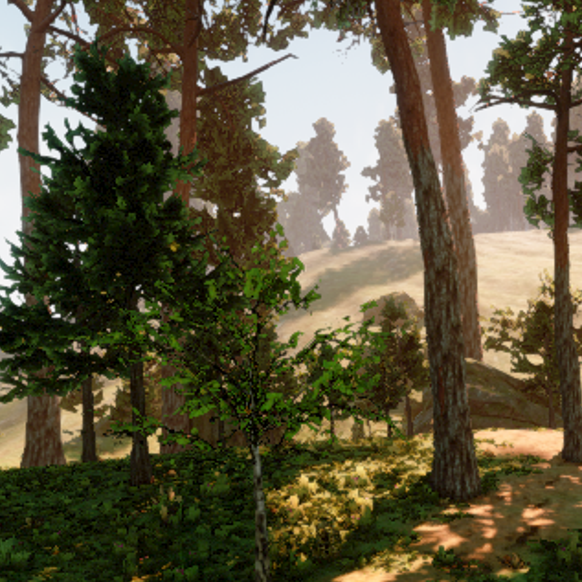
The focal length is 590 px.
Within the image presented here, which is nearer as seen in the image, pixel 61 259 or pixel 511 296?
pixel 61 259

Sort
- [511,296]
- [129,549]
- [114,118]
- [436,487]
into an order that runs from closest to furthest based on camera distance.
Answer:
1. [129,549]
2. [436,487]
3. [114,118]
4. [511,296]

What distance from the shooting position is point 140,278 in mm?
15143

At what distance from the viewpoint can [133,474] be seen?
14.9m

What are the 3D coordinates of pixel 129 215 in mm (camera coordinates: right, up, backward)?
(-3348, 1499, -13567)

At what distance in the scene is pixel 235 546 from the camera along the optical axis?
11.1m

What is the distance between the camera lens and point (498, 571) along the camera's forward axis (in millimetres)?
9098

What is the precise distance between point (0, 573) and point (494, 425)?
72.8 feet

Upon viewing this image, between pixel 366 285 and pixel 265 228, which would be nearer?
pixel 265 228

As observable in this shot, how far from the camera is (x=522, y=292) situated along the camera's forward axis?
57.8 metres

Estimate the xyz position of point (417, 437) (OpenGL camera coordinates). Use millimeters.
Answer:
(4224, -4898, -18520)

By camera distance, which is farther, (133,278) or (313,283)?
(313,283)

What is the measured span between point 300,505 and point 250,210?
2749 cm

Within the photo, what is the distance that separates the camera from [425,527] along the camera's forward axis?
11.4m

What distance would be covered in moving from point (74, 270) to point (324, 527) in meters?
10.1

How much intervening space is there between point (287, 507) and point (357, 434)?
10.9 metres

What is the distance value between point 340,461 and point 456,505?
440cm

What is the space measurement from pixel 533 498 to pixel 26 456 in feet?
84.1

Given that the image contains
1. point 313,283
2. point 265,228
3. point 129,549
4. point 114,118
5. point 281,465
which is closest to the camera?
point 129,549

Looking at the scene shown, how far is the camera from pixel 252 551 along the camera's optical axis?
10782 mm

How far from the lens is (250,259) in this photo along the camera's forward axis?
37.1 m

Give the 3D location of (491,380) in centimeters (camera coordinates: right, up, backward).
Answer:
(1065, -483, -2951)

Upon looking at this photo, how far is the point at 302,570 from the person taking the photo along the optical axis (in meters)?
9.82
